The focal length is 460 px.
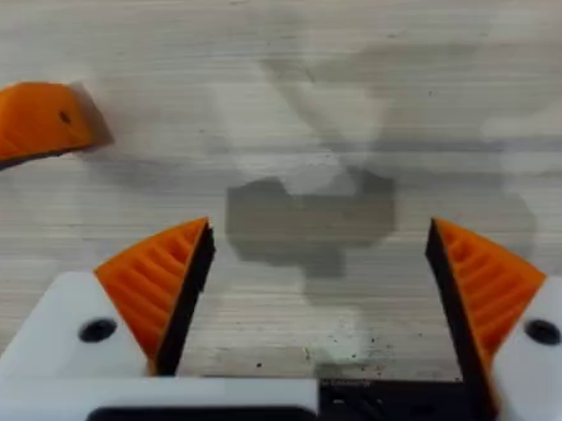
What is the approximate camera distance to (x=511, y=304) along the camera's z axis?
159mm

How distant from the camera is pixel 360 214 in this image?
296 millimetres

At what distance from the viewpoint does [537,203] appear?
281 mm

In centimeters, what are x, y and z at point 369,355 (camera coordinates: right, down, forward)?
(6.2, 10.1, 32.1)

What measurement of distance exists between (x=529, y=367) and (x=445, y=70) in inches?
7.60

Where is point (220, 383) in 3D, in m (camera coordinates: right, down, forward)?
(-0.016, 0.046, 0.126)

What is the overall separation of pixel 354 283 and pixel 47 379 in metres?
0.21

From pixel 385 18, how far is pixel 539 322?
19.3 cm

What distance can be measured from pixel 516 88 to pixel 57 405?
0.892ft

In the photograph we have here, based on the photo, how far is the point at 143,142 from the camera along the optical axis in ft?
0.98

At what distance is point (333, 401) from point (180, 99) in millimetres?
218

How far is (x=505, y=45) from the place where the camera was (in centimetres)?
26.0

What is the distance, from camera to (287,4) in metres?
0.27

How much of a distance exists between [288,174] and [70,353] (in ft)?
0.57

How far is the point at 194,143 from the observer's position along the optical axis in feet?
0.97

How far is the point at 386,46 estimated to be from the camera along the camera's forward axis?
0.27 meters

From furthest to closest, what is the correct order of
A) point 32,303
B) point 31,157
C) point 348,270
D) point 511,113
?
point 32,303 > point 348,270 > point 511,113 > point 31,157

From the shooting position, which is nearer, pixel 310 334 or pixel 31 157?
pixel 31 157

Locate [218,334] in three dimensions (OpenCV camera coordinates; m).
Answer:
(-0.043, 0.086, 0.328)

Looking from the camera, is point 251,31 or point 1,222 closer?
point 251,31

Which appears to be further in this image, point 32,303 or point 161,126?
point 32,303

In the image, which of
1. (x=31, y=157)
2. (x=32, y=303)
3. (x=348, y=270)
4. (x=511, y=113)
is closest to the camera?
(x=31, y=157)

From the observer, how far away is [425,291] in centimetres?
30.4
